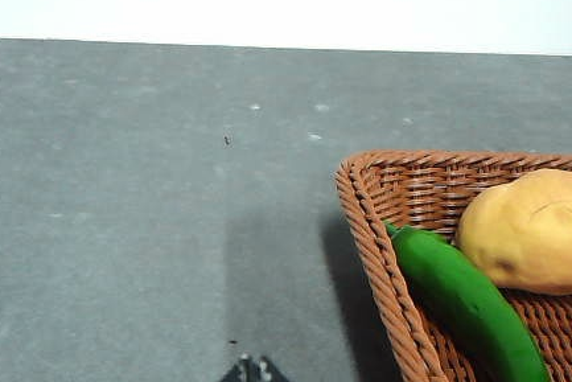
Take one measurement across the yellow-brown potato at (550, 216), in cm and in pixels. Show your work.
Actual size ≈ 6.4 cm
Edge pixels: (550, 169), (550, 294)
Apparent size = 294 − 169 = 125 px
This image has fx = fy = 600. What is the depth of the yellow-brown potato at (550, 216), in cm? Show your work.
Depth = focal length × actual size / apparent size = 600 × 6.4 / 125 = 30.7 cm
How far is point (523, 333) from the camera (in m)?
0.258
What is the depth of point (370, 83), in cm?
64.2
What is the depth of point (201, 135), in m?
0.511
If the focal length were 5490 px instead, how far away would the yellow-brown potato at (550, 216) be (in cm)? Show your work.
Depth = focal length × actual size / apparent size = 5490 × 6.4 / 125 = 281.1 cm
